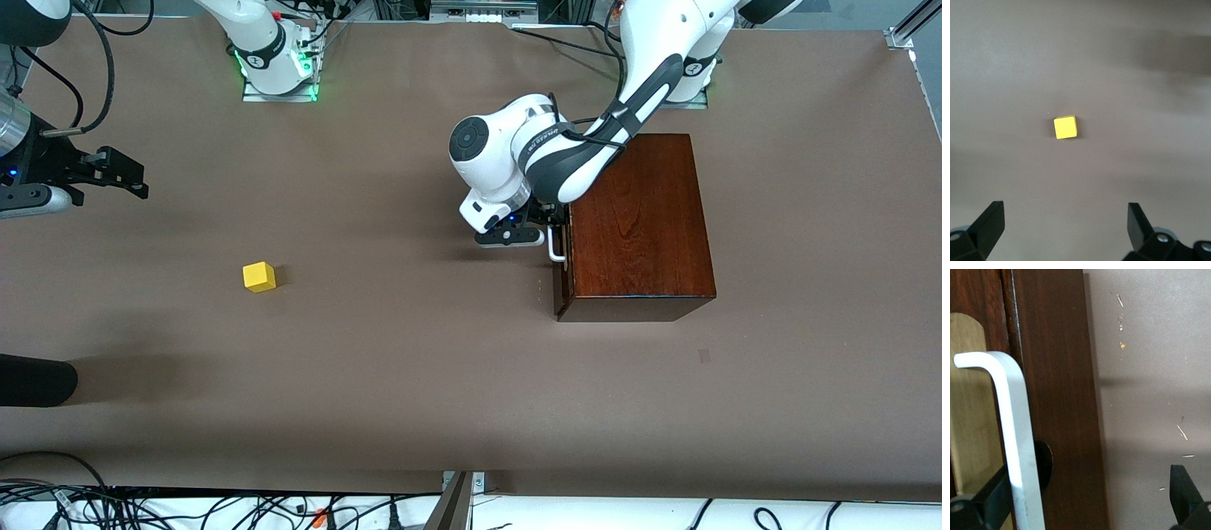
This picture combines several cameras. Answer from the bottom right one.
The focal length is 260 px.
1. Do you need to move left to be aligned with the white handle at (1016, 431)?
Yes.
